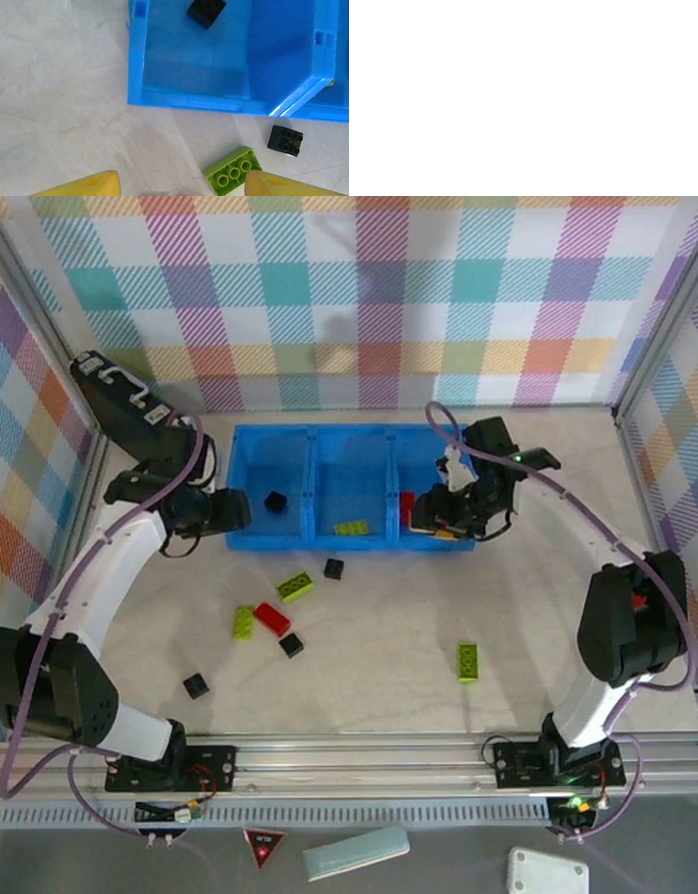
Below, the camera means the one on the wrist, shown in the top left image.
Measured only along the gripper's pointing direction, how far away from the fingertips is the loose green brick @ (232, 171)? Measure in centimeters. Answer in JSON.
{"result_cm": 13.3}
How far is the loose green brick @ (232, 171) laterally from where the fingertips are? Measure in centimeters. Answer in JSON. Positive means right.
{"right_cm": 6.2}
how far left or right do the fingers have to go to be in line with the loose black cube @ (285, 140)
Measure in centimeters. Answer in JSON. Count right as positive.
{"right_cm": 12.9}
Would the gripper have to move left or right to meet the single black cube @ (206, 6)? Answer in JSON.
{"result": "right"}
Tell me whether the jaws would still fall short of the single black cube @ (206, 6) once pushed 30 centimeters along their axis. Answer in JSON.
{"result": false}
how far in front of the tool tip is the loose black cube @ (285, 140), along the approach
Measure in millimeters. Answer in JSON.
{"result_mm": 157}
